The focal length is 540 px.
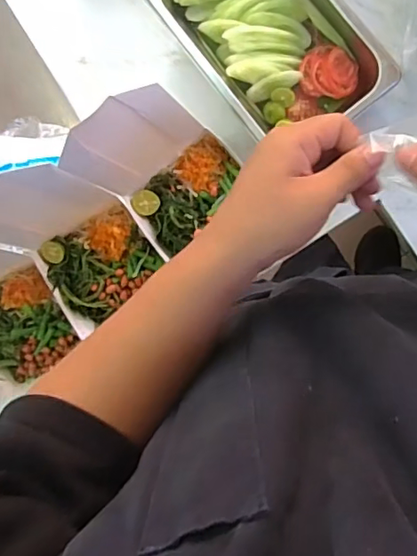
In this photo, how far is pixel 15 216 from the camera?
1.896 ft

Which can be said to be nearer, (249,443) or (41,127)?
(249,443)

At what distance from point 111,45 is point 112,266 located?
10.51 inches

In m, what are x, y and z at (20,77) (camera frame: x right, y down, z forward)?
(-0.234, -0.253, 0.658)

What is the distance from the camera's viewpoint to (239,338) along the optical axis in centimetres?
36.5

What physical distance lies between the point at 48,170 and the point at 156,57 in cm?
22.6

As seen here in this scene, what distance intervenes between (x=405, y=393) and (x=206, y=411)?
11.0 cm

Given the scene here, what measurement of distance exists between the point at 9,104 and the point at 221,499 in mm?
596

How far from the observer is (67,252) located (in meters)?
0.626

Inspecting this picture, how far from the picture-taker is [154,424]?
352 mm

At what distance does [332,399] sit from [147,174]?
373 millimetres

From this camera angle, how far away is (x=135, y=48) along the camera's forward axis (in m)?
0.620

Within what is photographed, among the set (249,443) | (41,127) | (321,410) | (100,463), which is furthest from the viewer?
(41,127)

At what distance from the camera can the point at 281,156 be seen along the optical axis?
31.8cm

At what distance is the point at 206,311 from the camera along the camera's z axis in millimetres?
343

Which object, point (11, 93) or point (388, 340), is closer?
point (388, 340)

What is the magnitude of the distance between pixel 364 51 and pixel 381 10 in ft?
0.265

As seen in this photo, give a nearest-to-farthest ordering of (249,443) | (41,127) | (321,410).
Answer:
(249,443), (321,410), (41,127)

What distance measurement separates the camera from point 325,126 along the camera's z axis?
0.325 meters

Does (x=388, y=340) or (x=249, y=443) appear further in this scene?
(x=388, y=340)

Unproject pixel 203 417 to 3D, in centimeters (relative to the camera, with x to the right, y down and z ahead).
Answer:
(-0.2, 7.5, 30.9)

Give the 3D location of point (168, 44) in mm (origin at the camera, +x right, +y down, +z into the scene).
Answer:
(-48, -281, 613)

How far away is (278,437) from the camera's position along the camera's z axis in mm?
260
